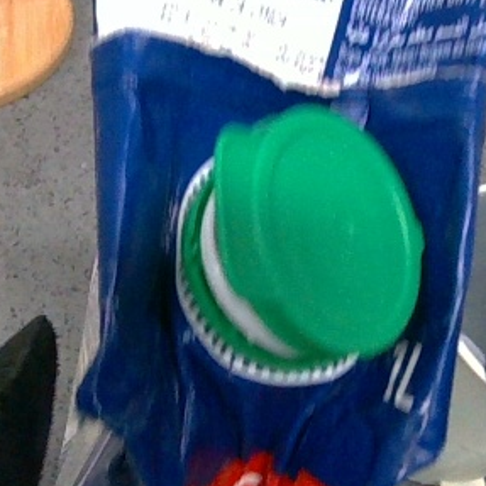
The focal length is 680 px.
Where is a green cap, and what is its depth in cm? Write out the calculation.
Position in the image: (319, 236)
Edges: (314, 105), (323, 357)
Apparent size = sqrt((323 - 314)**2 + (357 - 105)**2) = 252 px
Physical size ~ 2.9 cm
Distance from the camera = focal length * physical size / apparent size = 680 * 2.9 / 252 = 7.8 cm
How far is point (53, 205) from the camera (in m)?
0.305
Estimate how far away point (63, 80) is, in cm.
34.8
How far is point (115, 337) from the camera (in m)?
0.076
